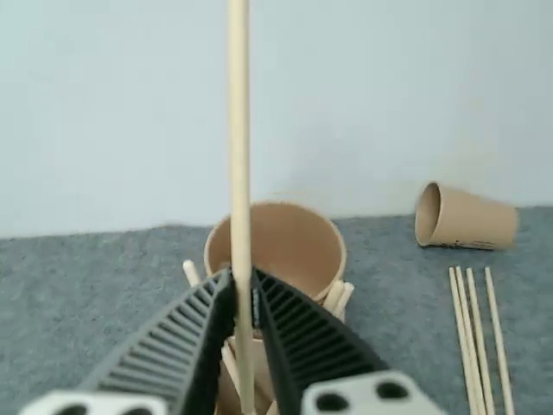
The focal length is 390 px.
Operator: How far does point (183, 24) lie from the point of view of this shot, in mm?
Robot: Estimated at 340mm.
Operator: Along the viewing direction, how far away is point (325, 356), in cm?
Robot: I'd estimate 8.7cm.
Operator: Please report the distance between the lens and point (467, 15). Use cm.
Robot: 33.8cm or so.
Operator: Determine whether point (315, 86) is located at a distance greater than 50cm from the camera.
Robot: No.
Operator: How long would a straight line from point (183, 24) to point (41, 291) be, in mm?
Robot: Around 268mm.
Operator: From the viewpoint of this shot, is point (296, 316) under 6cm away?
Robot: No.
